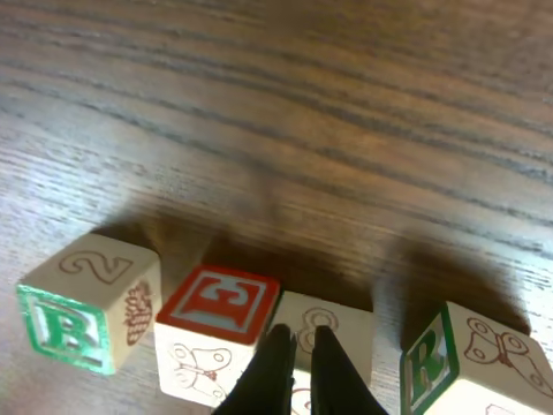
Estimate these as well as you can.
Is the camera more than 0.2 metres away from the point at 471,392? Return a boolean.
false
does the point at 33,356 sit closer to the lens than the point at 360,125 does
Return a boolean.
false
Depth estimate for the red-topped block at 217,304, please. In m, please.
About 0.112 metres.
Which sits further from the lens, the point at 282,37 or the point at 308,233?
Looks like the point at 308,233.
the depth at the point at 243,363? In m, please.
Roughly 0.102 metres.
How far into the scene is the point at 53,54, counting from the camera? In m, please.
Roughly 0.114 metres.
